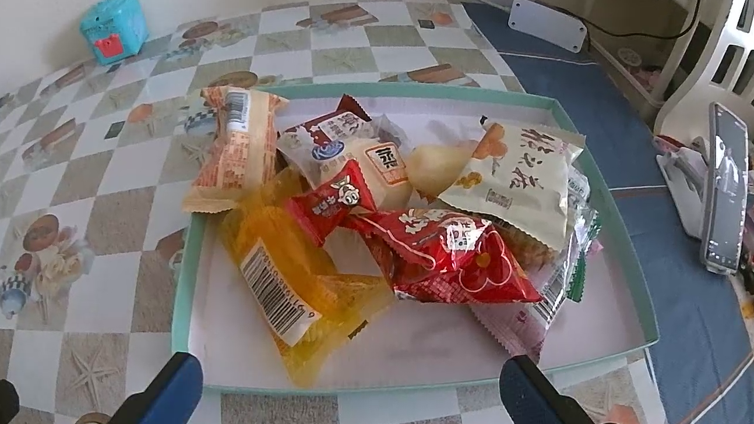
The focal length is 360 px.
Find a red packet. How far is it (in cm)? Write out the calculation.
Pixel: (320, 209)
Edges: (300, 226), (365, 182)
Apparent size = sqrt((365 - 300)^2 + (226 - 182)^2) = 78 px
Actual size ≈ 4.0 cm
Distance = focal length * actual size / apparent size = 360 * 4.0 / 78 = 18.5 cm
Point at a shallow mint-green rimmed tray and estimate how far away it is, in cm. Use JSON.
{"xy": [417, 343], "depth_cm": 20.0}
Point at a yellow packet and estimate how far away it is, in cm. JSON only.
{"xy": [313, 309], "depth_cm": 16.7}
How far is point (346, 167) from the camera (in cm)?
17.7
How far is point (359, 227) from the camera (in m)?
0.172
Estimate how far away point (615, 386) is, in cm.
17.9
